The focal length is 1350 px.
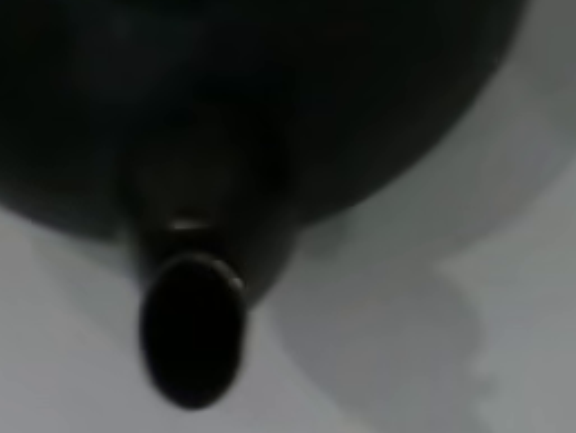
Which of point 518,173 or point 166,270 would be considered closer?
point 166,270

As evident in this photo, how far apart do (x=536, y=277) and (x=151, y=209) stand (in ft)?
0.30

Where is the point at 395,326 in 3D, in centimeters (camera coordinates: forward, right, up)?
(26.0, 2.1, -2.1)

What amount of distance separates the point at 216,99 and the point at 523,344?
81 mm

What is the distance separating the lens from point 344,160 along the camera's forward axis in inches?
9.00

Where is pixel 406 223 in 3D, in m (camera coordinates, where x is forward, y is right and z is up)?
(0.269, 0.024, -0.001)

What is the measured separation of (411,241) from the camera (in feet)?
0.88

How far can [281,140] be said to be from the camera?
0.22m

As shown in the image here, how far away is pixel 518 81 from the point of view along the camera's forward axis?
0.911 ft

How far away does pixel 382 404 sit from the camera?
10.01 inches

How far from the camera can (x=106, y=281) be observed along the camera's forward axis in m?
0.27

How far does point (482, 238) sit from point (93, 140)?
0.09 m

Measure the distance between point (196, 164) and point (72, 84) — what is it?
0.03 meters

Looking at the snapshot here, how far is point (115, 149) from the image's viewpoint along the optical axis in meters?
0.22

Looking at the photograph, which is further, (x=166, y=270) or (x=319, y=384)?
(x=319, y=384)

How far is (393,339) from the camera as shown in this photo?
0.26m

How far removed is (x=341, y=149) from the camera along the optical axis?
227mm

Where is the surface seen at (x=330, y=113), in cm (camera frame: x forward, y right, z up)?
(22.2, 0.7, 1.7)

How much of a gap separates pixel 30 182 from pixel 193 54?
3.8 centimetres

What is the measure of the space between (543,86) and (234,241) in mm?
106
